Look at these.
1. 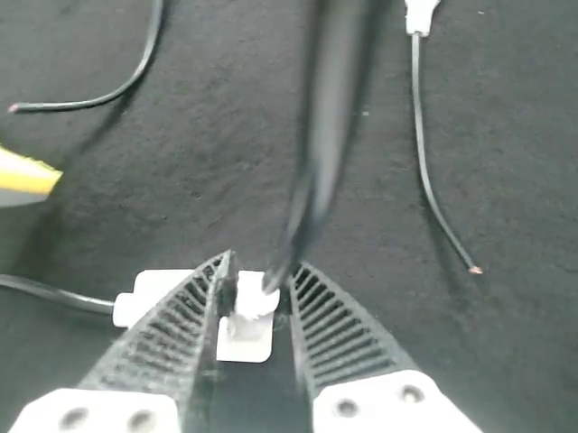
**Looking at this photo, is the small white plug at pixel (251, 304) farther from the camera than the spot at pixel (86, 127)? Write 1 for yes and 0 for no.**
0

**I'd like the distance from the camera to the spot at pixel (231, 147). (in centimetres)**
17.9 centimeters

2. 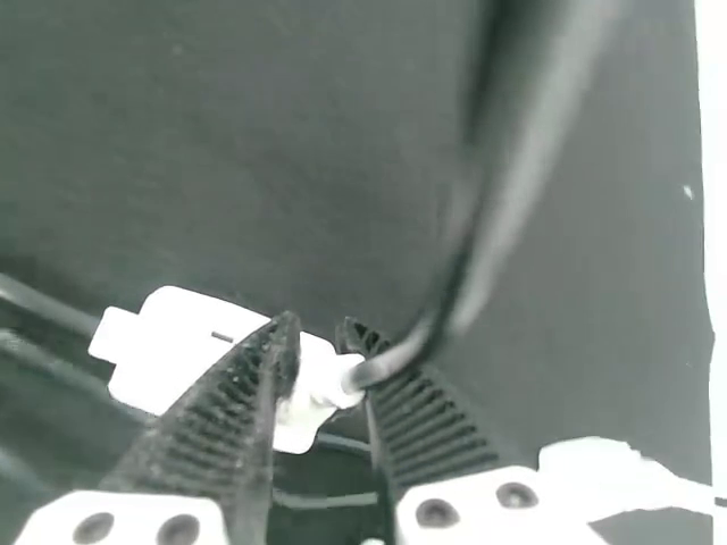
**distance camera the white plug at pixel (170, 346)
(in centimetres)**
12.4 centimeters

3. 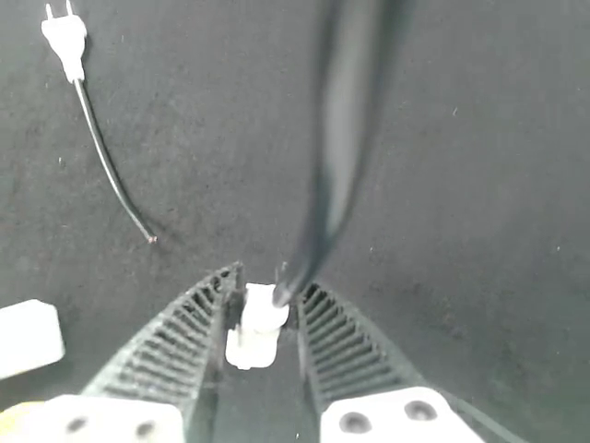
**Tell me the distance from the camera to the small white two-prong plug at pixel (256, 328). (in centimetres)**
11.6 centimeters

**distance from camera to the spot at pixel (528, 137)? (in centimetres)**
25.3 centimeters

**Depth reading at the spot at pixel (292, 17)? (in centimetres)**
27.7 centimeters

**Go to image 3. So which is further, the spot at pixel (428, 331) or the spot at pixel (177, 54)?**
The spot at pixel (177, 54)

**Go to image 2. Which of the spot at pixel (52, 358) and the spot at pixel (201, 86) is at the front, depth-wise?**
The spot at pixel (52, 358)

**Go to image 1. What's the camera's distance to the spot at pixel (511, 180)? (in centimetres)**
17.8 centimeters

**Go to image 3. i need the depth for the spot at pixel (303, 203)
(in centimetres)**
23.9 centimeters

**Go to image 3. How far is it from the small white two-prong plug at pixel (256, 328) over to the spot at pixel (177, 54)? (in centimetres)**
21.2 centimeters

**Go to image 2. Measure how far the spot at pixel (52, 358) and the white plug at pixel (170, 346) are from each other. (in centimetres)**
2.6 centimeters

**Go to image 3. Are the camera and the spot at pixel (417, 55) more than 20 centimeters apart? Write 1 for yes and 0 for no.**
1

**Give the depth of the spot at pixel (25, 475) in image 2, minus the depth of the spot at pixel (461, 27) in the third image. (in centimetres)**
-16.1 centimeters

